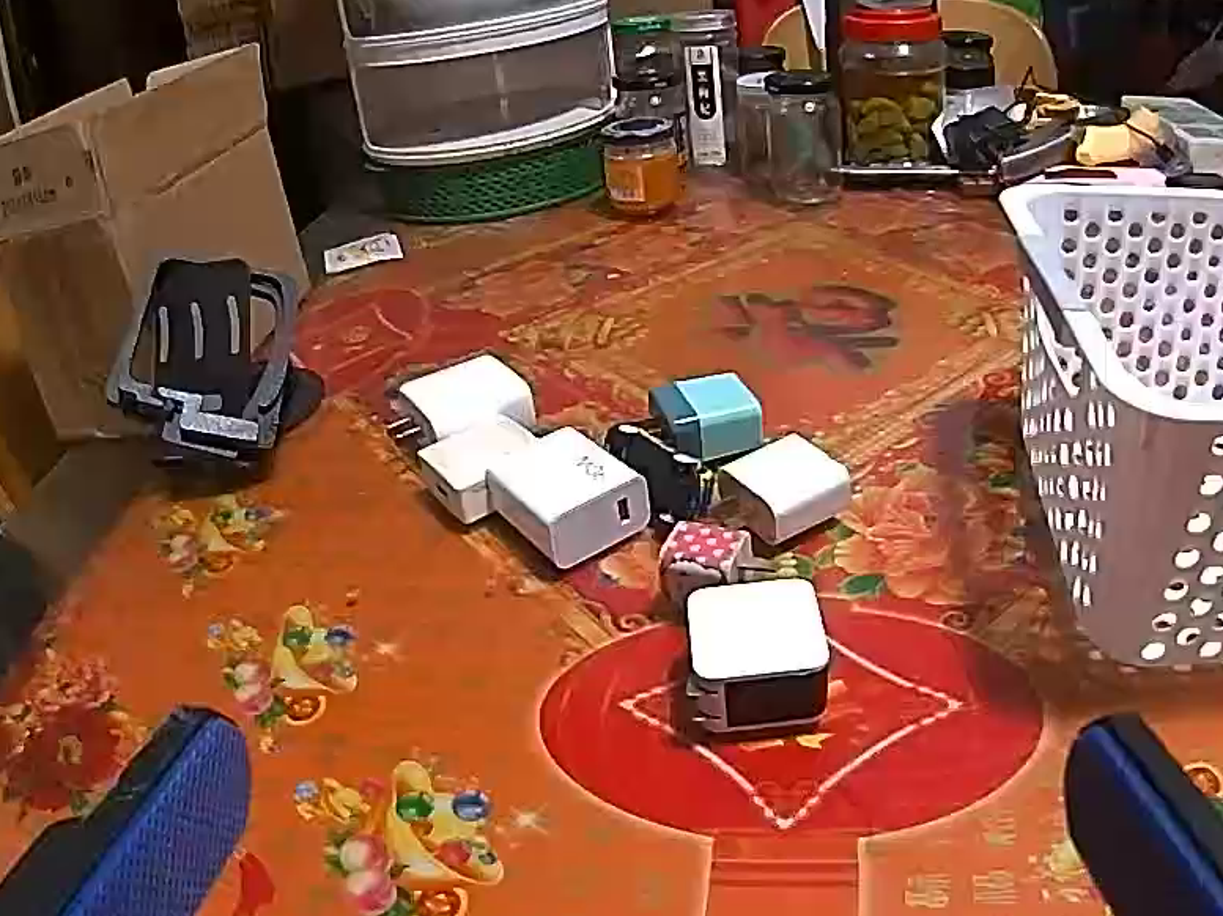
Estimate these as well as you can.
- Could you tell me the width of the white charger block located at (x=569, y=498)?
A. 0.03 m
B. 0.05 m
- B
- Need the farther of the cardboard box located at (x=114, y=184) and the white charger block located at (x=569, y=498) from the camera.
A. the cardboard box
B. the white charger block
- A
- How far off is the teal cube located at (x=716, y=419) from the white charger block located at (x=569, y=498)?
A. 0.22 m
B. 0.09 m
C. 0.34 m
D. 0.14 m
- B
